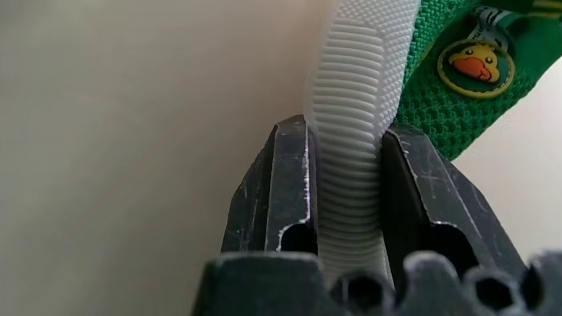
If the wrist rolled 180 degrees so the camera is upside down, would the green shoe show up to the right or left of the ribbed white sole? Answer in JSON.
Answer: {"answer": "left"}
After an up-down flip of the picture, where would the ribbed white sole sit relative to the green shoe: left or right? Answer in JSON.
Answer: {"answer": "left"}
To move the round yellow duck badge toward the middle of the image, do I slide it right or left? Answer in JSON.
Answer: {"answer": "left"}
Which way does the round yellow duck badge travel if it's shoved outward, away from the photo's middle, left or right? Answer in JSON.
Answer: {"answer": "right"}
